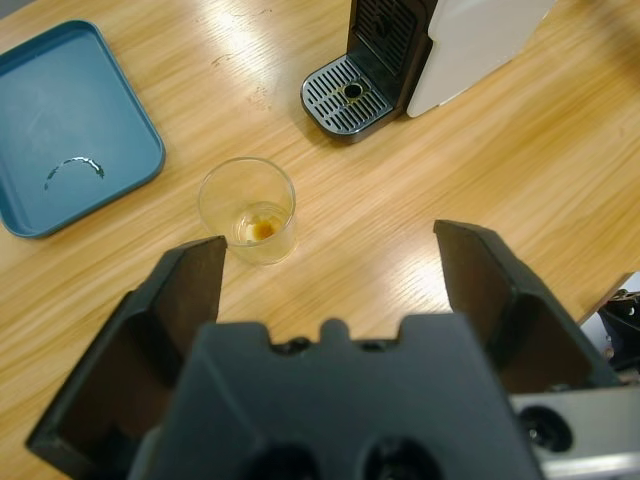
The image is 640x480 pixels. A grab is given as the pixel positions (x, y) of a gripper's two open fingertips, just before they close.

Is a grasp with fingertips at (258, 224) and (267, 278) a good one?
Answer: Yes

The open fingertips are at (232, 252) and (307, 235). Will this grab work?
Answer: Yes

